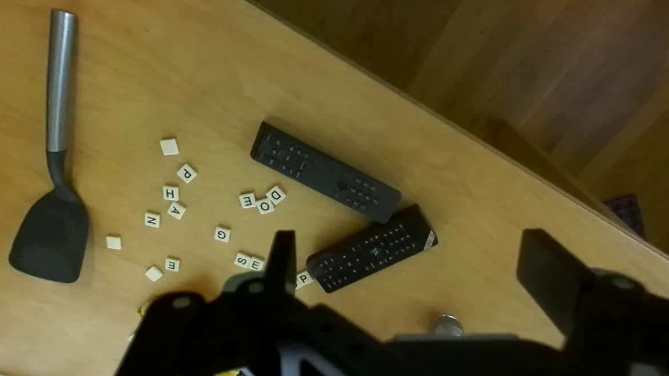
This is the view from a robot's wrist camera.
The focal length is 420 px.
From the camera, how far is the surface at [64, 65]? about 46.6 cm
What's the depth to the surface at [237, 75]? about 46.8 cm
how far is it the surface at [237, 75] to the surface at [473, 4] about 91.0 cm
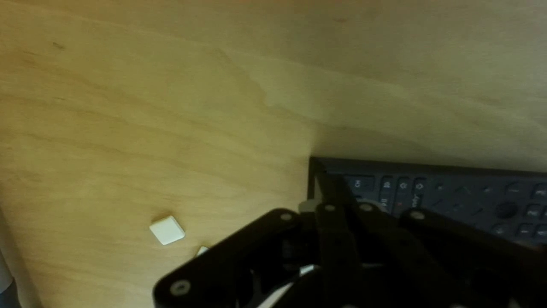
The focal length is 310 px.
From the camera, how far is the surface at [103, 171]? about 21.4 cm
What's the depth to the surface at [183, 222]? about 22.8 cm
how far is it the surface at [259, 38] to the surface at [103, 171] about 13.8 cm
